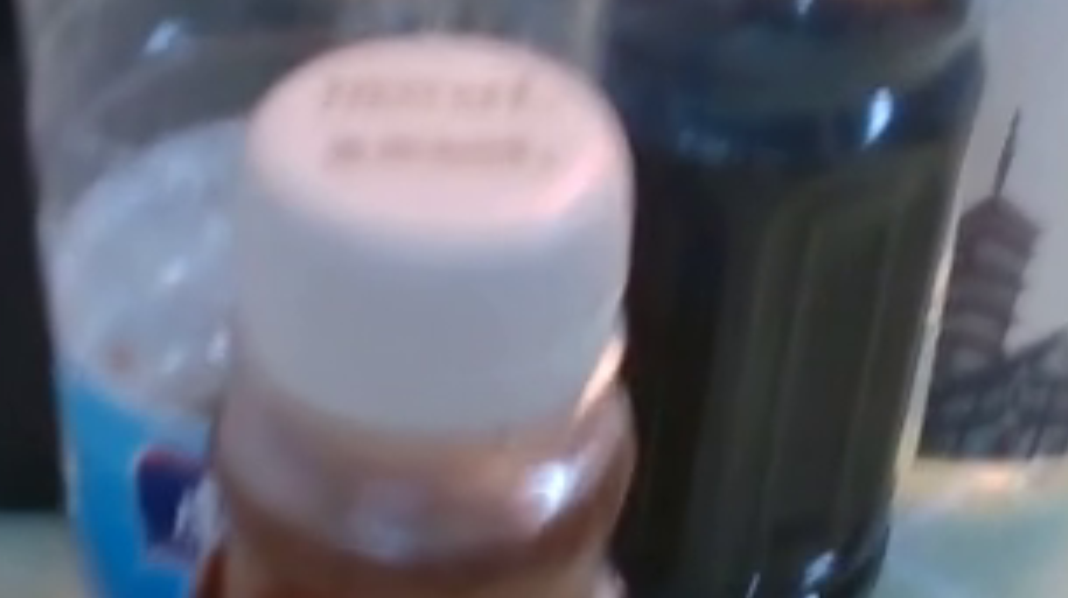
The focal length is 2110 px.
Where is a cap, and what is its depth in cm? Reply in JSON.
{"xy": [428, 232], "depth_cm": 15.9}
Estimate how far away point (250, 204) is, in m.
0.166
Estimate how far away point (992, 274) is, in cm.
35.4
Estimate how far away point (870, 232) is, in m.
0.294
